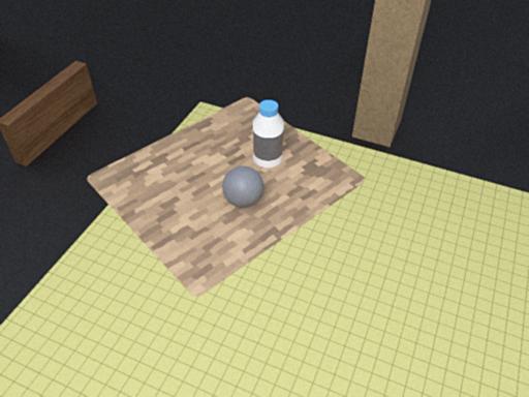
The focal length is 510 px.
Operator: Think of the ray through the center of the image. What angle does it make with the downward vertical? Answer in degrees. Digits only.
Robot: 44
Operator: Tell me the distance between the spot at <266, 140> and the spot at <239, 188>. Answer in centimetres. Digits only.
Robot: 11.5
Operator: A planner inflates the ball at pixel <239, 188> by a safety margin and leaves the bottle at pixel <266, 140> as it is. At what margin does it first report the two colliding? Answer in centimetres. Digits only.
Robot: 5.6
